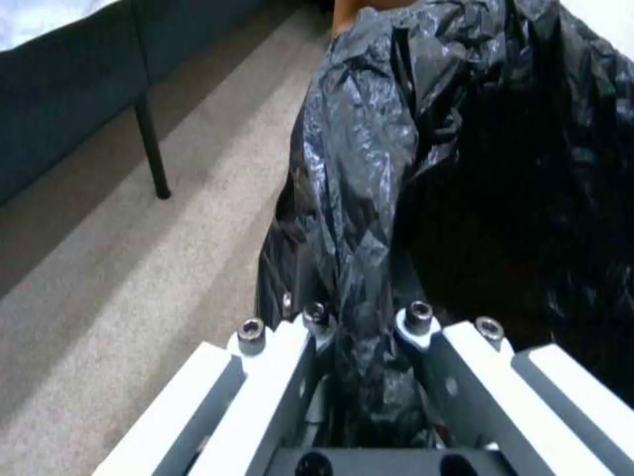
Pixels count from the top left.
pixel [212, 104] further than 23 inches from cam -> yes
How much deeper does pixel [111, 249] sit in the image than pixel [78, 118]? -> 6.3 inches
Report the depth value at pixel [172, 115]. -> 32.7 inches
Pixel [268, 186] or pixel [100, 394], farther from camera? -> pixel [268, 186]
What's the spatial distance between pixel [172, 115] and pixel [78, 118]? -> 16.4 inches
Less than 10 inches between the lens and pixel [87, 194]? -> no
